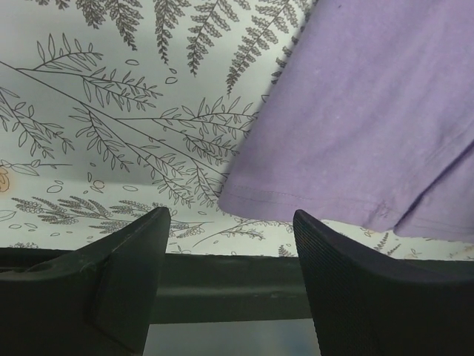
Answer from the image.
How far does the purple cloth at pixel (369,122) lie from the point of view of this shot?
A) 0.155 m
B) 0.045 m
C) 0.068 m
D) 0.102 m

A

